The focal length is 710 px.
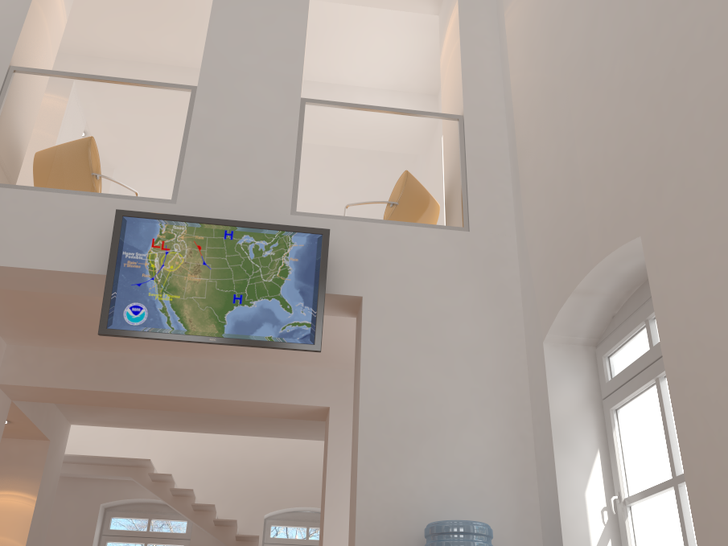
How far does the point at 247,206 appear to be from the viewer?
5.06 m

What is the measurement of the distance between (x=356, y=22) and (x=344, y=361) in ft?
12.2

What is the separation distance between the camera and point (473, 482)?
4.34 m

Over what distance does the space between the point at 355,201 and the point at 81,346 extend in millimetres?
3332

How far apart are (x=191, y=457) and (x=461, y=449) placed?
6.95 meters

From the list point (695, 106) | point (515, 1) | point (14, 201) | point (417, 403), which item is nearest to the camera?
point (695, 106)

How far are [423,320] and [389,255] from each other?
54 cm

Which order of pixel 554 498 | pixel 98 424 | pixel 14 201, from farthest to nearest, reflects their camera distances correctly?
1. pixel 98 424
2. pixel 14 201
3. pixel 554 498

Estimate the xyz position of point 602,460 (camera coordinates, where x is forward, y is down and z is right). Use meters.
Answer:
(4.20, 1.10, 1.40)

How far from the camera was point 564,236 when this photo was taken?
4.32 metres

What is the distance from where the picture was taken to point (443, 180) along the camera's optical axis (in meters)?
5.43

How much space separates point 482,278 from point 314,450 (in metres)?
6.45

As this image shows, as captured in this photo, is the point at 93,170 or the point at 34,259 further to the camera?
the point at 93,170

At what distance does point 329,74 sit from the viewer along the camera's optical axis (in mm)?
8564

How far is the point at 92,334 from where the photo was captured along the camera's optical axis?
21.6 feet

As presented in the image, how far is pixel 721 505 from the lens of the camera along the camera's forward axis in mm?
2593

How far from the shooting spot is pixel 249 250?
465 centimetres

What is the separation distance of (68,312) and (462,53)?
13.3 ft

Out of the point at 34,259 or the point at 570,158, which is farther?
the point at 34,259

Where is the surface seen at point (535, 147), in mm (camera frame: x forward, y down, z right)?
(4996, -875, 1195)

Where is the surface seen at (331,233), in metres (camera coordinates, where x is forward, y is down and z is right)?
(5.05, -0.28, -0.23)

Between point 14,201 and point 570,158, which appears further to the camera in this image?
point 14,201

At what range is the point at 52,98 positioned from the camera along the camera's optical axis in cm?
530
